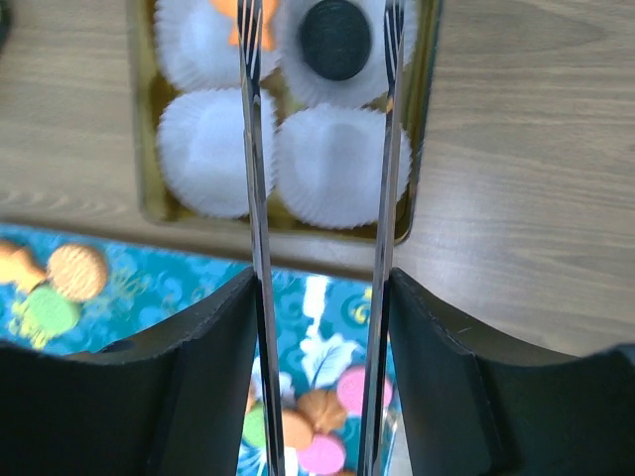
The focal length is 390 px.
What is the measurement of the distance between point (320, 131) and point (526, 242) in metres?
0.162

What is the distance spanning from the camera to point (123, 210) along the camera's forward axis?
0.303 metres

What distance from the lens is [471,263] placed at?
0.280 metres

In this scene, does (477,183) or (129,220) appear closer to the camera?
(477,183)

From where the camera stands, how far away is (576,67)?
0.238 m

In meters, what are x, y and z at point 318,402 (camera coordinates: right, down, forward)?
(-0.002, 0.132, 0.315)

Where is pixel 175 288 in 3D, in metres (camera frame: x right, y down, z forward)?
(-0.118, 0.039, 0.311)

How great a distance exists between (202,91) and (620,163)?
276mm

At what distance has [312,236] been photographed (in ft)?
0.945

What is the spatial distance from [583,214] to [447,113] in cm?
11.6

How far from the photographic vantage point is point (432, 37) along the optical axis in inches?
8.91

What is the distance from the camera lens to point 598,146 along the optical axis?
248 mm

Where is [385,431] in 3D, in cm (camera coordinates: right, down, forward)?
(5.2, 15.8, 31.8)

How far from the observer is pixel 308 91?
23.9 cm

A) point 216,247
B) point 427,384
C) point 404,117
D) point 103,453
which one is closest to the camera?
point 103,453

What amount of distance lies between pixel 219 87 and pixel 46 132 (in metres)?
0.151

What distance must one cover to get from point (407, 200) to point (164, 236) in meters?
0.190

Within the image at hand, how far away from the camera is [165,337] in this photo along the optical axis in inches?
2.94

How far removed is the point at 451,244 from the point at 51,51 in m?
0.319

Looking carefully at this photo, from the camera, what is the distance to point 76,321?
12.88 inches

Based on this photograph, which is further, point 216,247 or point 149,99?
point 216,247

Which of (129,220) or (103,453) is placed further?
(129,220)

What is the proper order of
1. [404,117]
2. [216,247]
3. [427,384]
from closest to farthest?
[427,384]
[404,117]
[216,247]
